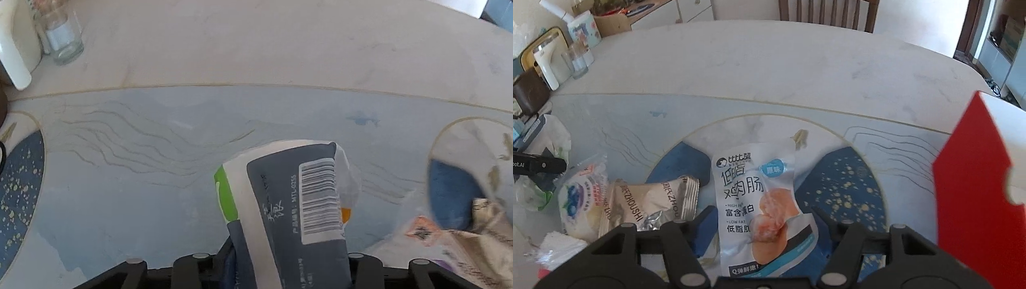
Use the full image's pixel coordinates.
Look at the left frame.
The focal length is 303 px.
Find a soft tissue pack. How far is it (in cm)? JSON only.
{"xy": [296, 215], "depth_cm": 9.9}
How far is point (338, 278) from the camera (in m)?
0.091
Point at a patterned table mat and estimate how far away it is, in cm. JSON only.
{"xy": [128, 157], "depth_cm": 23.9}
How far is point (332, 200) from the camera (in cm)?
9.9
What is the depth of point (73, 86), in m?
0.287
